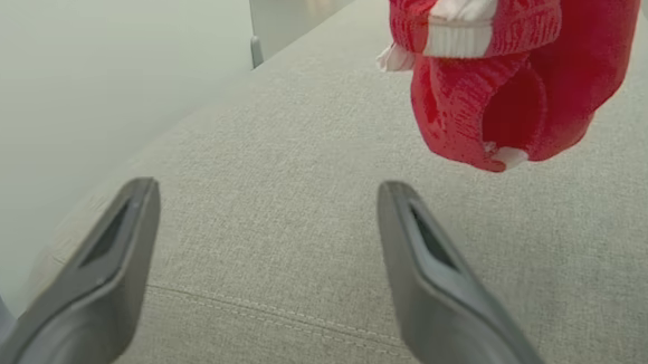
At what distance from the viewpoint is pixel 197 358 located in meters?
0.364

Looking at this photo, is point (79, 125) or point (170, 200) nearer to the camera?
point (170, 200)

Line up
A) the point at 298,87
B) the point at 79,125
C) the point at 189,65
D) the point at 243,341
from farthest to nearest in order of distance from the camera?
the point at 189,65
the point at 79,125
the point at 298,87
the point at 243,341

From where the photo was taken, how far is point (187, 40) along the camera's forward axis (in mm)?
1090

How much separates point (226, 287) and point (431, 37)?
23.5 centimetres

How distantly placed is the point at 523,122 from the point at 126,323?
0.657ft

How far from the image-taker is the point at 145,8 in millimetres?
948

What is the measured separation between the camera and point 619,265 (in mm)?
341

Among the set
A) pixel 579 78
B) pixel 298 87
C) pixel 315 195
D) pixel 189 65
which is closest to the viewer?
pixel 579 78

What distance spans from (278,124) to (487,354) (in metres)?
0.462

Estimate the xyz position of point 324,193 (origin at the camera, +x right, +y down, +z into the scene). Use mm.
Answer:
(0, 9, 421)

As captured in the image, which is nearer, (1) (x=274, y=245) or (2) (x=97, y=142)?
(1) (x=274, y=245)

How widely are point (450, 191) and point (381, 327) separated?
0.123 m

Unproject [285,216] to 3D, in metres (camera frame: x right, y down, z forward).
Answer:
(-0.028, 0.025, 0.404)

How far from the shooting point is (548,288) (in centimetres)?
33.3

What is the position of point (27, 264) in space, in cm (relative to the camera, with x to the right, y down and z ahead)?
(-41.6, 11.7, 72.9)

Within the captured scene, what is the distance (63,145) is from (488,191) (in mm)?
633

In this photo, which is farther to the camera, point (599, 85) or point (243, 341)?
point (243, 341)

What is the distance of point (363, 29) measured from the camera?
2.642 ft

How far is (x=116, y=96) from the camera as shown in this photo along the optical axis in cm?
89.3

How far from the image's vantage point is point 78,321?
0.235 feet

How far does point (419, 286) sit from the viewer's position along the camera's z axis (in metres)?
0.087

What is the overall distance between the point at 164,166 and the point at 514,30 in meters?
0.362
